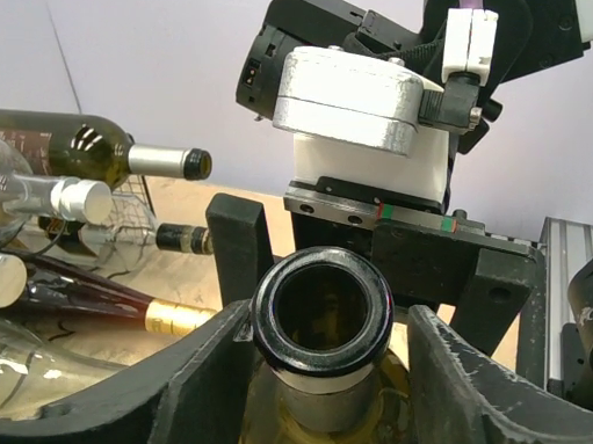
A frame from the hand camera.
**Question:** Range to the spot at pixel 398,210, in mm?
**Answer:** Approximately 188 millimetres

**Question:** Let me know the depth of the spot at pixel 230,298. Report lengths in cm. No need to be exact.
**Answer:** Approximately 21 centimetres

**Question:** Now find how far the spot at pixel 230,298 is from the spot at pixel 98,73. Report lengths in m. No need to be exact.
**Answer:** Approximately 0.69 metres

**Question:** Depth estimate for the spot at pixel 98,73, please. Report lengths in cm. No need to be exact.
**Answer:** Approximately 80 centimetres

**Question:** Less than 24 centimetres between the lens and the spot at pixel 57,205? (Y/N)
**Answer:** N

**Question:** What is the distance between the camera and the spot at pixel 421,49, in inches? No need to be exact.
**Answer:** Approximately 8 inches

